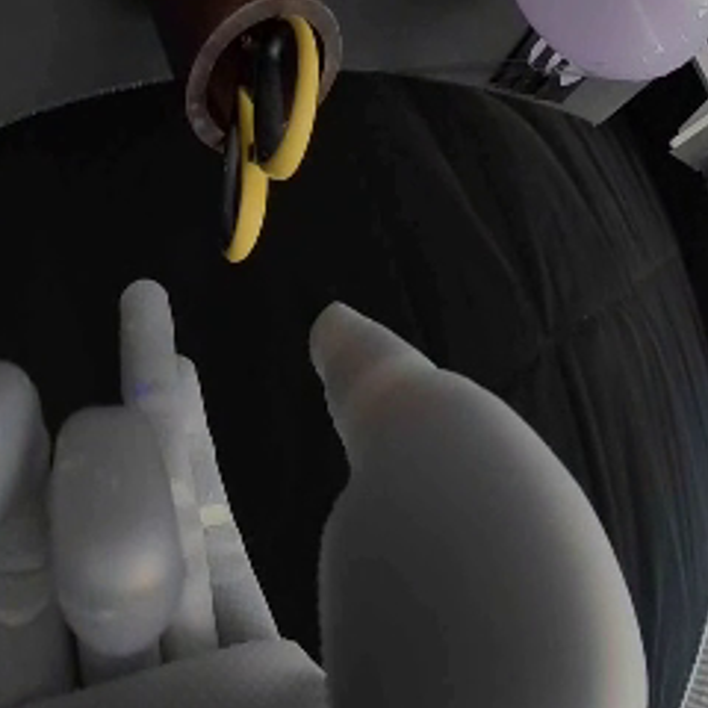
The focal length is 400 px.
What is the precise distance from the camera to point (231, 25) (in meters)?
0.15

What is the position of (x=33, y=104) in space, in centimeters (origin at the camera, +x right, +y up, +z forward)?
(-21.0, 15.2, 20.3)

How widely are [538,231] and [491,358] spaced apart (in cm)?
44.4

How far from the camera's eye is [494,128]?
1142 mm

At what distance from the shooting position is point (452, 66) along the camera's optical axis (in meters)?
0.42

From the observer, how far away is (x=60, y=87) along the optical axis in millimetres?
209

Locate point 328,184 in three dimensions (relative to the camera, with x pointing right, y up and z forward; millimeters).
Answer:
(-43, 264, 756)

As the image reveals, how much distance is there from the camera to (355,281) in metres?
0.72

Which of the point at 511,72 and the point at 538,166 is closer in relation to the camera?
the point at 511,72

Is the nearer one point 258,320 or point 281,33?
point 281,33

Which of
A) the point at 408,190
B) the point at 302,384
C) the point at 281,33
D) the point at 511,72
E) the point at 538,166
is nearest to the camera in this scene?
the point at 281,33

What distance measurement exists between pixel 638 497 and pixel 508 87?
3.668 feet

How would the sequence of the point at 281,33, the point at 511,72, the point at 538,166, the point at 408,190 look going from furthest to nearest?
1. the point at 538,166
2. the point at 408,190
3. the point at 511,72
4. the point at 281,33

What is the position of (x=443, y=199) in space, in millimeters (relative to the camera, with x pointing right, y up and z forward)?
(212, 291, 913)

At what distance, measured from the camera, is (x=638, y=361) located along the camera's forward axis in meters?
1.26

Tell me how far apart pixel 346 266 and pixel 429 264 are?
202 mm

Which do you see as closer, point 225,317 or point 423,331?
point 225,317

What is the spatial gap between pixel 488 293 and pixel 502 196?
0.29 metres

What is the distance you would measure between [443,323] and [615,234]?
1109 mm

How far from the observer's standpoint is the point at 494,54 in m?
0.43

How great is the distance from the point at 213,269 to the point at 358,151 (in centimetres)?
40.4

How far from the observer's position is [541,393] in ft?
3.01

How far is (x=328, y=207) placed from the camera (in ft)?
2.42
